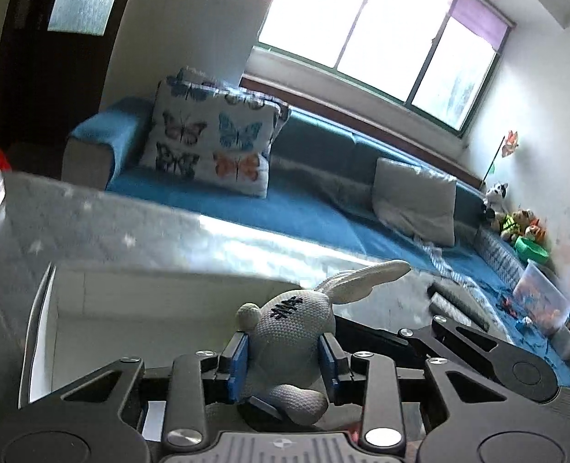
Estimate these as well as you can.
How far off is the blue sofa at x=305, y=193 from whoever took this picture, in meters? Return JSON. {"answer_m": 1.866}
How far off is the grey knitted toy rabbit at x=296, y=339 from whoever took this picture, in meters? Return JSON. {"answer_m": 0.143}
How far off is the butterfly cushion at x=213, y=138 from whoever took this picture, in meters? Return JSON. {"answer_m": 1.547}
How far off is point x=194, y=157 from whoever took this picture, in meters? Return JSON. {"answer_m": 1.514}
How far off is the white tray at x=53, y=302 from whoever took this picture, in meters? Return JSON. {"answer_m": 0.273}
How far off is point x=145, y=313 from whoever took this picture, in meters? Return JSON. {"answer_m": 0.346}
